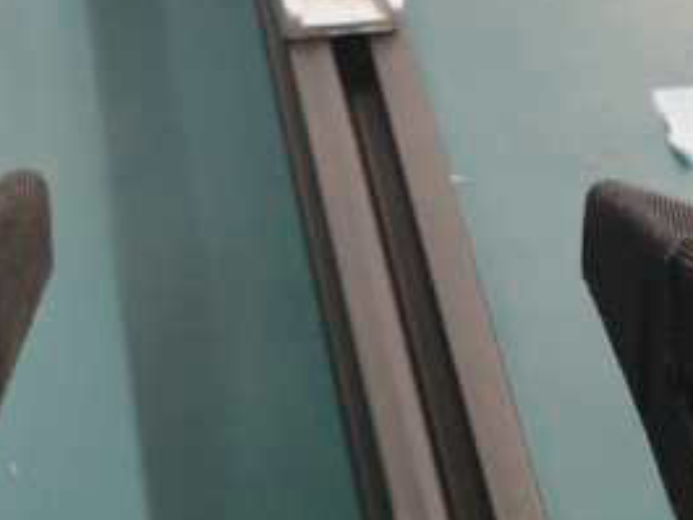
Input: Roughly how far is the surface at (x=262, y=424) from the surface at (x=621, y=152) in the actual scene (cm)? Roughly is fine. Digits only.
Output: 8
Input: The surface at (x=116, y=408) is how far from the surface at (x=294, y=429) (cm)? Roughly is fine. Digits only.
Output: 3
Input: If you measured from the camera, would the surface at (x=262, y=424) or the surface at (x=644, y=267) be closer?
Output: surface at (x=644, y=267)
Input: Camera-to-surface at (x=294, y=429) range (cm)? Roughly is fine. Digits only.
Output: 25
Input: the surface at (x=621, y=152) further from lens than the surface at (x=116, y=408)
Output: Yes
